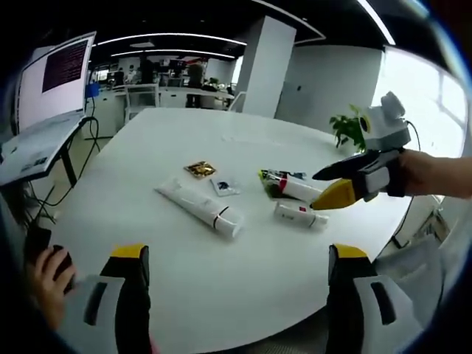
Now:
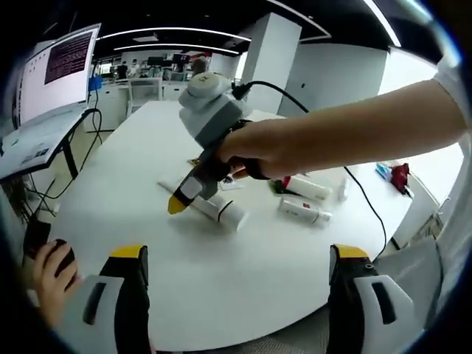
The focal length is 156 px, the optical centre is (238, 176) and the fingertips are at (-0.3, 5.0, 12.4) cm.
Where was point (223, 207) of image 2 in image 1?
[219, 213]
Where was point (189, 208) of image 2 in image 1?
[186, 215]
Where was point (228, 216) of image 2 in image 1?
[224, 222]
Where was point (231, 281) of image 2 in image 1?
[230, 285]
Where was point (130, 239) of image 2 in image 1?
[131, 244]
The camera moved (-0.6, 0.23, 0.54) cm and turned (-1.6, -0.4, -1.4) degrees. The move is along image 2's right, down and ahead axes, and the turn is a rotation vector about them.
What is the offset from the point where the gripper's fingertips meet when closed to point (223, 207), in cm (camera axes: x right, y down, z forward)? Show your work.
Same point in image 1: (219, 213)
Lens distortion: small
Corrected for the turn = (219, 213) rotated by (1.6, 0.4, 1.4) degrees = (219, 208)
Shift in x = 219 - 223 = -4 px, too small to triangulate
Estimated depth ~ 24.1 cm
Right of the camera = (x - centre x) * depth / focal length = (223 - 238) * 24.1 / 156 = -2.3 cm
Down from the camera = (y - centre y) * depth / focal length = (207 - 176) * 24.1 / 156 = 4.8 cm
From the fingertips = (right, down, depth) - fingertips = (-2.3, 4.8, 24.1) - (-0.3, 5.0, 12.4) = (-2.0, -0.2, 11.7) cm
If I closed now, would that point be between the fingertips? no
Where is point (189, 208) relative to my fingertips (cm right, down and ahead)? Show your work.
Same point in image 1: (186, 215)
Lens distortion: small
Corrected for the turn = (186, 215) rotated by (1.6, 0.4, 1.4) degrees = (187, 209)
Shift in x = 187 - 189 = -2 px, too small to triangulate
Estimated depth ~ 26.2 cm
Right of the camera ~ -8.6 cm
Down from the camera ~ 5.6 cm
From the fingertips = (right, down, depth) - fingertips = (-8.6, 5.6, 26.2) - (-0.3, 5.0, 12.4) = (-8.3, 0.6, 13.8) cm
If I closed now, would that point be between the fingertips? no
